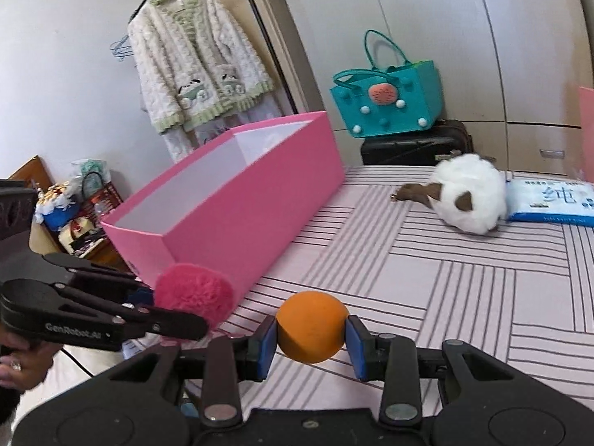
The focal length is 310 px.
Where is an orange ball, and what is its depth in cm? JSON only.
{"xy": [309, 318], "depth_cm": 14.0}
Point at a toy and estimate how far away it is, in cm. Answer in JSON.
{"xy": [465, 190], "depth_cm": 24.9}
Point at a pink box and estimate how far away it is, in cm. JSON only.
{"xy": [227, 209], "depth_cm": 28.4}
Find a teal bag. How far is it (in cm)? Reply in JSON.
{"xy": [378, 101], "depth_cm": 82.4}
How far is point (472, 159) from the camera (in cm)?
25.7
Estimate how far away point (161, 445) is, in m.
0.043
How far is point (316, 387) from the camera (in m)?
0.209
